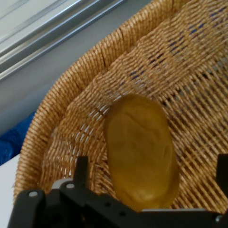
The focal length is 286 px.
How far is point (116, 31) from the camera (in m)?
0.212
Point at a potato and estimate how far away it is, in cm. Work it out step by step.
Location: (141, 152)
Endpoints: (107, 157), (174, 146)
Size in the image = √((174 - 107)² + (157 - 146)²) = 68 px
Actual size ≈ 5.0 cm
Depth = focal length × actual size / size in the image = 286 × 5.0 / 68 = 21.0 cm
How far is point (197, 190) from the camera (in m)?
0.235
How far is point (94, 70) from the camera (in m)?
0.219
